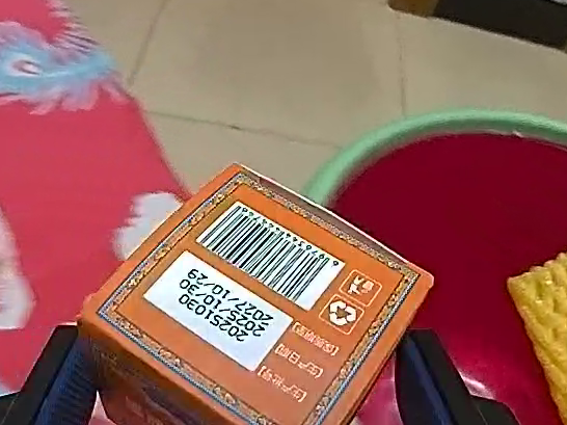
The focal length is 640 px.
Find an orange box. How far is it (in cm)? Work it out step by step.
Position in the image: (245, 333)
Endpoints: (134, 252), (356, 409)
Size in the image = √((356 − 134)² + (409 − 252)²) = 272 px
Real size ≈ 4.3 cm
Distance from the camera = focal length × real size / size in the image = 640 × 4.3 / 272 = 10.1 cm
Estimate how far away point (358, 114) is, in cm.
114.3
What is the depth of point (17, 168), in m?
0.251
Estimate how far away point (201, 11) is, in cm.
128.6
